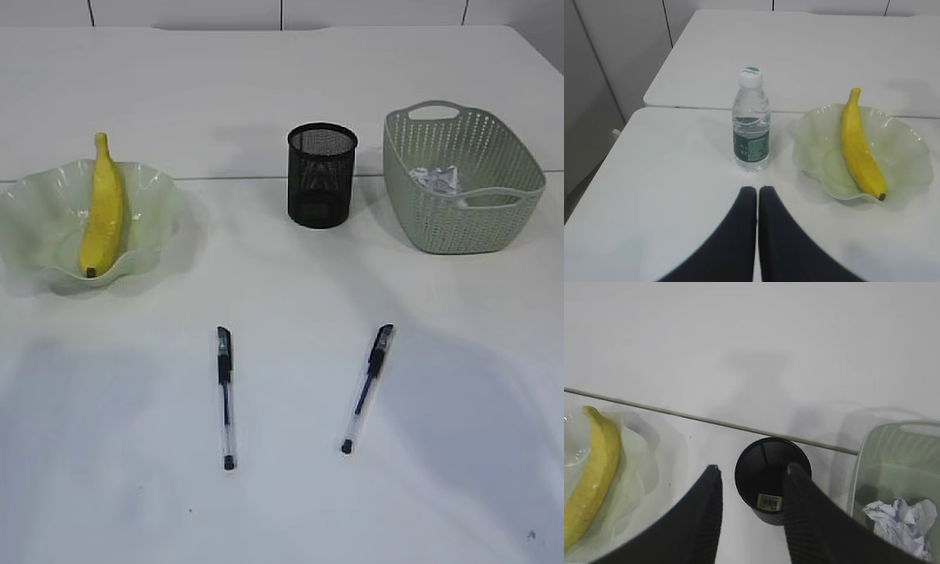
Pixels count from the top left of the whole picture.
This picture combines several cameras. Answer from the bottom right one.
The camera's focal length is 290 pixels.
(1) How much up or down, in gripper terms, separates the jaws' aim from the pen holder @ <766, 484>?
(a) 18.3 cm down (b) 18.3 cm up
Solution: a
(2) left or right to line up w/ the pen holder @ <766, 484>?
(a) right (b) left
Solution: a
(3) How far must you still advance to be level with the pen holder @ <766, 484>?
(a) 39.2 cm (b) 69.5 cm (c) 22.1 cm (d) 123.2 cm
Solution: c
